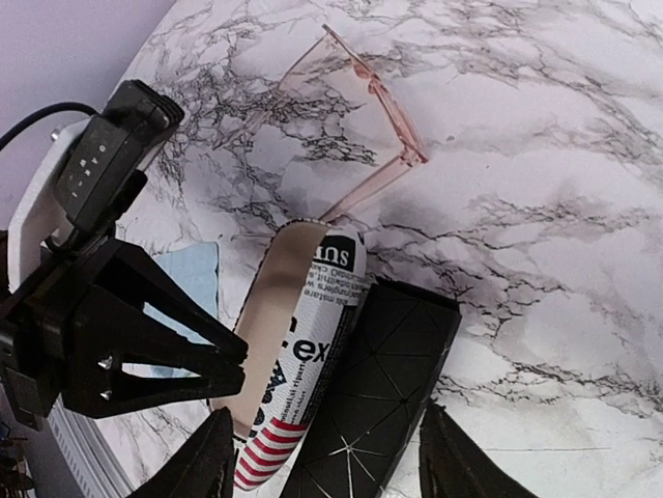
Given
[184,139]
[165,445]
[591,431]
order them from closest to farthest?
[591,431] → [165,445] → [184,139]

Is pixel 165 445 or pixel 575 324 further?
pixel 165 445

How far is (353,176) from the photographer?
0.837 feet

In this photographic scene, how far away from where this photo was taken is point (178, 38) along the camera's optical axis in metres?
0.461

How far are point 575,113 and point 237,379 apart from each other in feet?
0.858

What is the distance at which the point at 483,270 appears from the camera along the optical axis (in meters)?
0.199

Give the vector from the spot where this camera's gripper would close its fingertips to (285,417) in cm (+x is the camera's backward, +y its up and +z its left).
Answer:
(-6.4, -2.9, 1.9)

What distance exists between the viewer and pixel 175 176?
355mm

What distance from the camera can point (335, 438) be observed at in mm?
77

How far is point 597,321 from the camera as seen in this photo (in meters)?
0.160

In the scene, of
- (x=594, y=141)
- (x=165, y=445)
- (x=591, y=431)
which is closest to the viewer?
(x=591, y=431)

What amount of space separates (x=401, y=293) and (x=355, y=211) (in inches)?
3.22

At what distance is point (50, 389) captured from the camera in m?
0.105

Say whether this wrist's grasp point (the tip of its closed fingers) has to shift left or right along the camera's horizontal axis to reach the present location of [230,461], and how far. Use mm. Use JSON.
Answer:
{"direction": "left", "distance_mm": 30}

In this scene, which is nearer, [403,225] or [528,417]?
[528,417]

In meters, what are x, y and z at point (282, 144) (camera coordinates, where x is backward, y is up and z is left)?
(-0.295, 0.086, 0.035)

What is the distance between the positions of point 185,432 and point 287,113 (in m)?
0.293

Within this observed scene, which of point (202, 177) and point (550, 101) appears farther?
point (202, 177)

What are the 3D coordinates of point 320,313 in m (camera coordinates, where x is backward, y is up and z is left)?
(-0.161, -0.030, 0.001)

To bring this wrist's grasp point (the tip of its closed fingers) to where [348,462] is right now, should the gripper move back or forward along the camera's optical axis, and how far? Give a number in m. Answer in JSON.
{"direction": "back", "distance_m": 0.026}

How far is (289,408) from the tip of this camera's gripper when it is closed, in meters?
0.071

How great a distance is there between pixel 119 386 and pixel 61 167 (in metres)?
0.099

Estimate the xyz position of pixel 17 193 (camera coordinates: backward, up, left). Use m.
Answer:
(-0.487, 0.098, 0.565)

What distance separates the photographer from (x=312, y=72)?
0.304 meters

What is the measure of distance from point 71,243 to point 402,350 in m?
0.166

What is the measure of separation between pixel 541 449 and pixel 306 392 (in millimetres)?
140

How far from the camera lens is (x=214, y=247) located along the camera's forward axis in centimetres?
30.0
